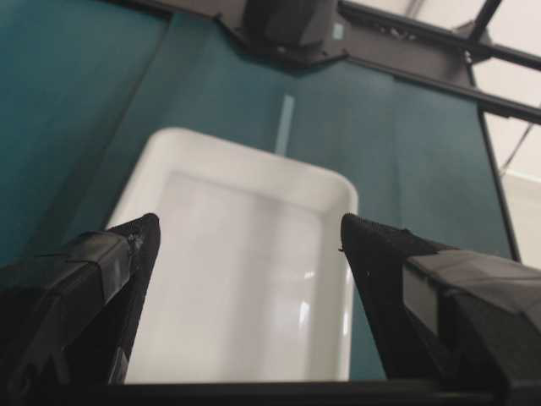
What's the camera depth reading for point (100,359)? about 12.4 centimetres
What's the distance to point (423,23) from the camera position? about 94.3 centimetres
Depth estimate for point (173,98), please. about 66.7 centimetres
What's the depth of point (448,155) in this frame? about 72.3 centimetres
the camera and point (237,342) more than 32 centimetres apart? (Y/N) Y
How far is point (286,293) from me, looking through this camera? about 51.5 centimetres
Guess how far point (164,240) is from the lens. about 52.5 centimetres
